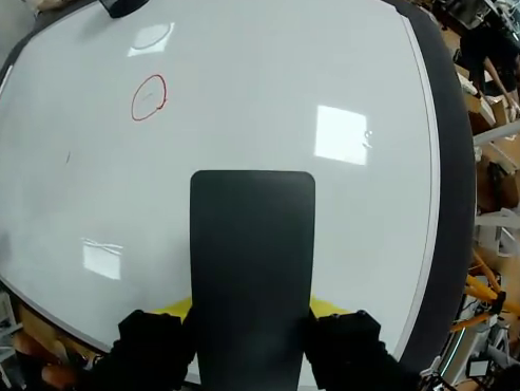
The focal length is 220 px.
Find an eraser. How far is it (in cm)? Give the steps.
Pixel: (252, 280)
Edge pixels: (191, 286), (311, 288)
Size in pixels = √((311 − 191)² + (288 − 286)²) = 120 px
True size ≈ 4.8 cm
Distance = focal length × true size / size in pixels = 220 × 4.8 / 120 = 8.8 cm
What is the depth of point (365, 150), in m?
0.192
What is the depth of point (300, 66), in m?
0.193
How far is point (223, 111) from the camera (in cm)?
19.8
